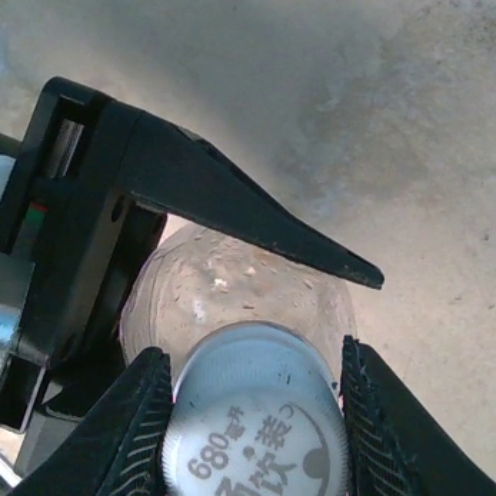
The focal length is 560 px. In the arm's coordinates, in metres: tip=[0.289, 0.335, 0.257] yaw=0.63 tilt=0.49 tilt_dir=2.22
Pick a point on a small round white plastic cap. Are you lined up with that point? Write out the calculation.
Small round white plastic cap: pixel (255, 452)
Spot straight below the gripper: (257, 374)
Gap right in the picture ≈ 0.000 m
Gap up in the picture ≈ -0.007 m
Picture right, in the arm's axes = (cos(yaw), sin(yaw)) = (cos(0.63), sin(0.63)) = (0.808, 0.589)
Picture up, in the arm's axes = (-sin(yaw), cos(yaw)) = (-0.589, 0.808)
Move = gap right × picture right + gap up × picture up = 0.000 × (0.808, 0.589) + (-0.007) × (-0.589, 0.808) = (0.004, -0.006) m
New position = tip + move = (0.289, 0.335) + (0.004, -0.006) = (0.293, 0.329) m
Distance to move = √(0.004² + (-0.006)²) = 0.007 m
Lined up (within 0.02 m)? 0.007 < 0.02, so yes
